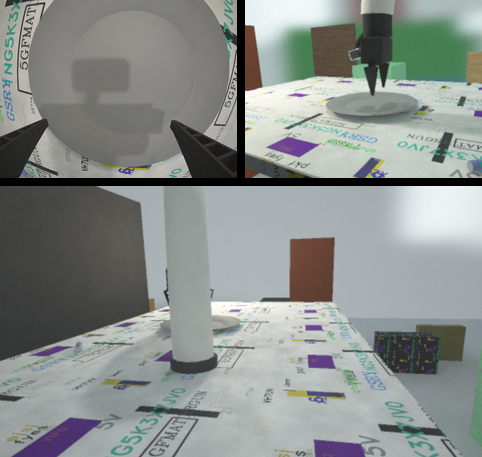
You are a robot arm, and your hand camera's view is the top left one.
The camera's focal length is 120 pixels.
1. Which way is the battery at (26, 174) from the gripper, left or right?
left
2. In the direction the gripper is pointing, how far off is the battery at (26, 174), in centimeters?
4.3
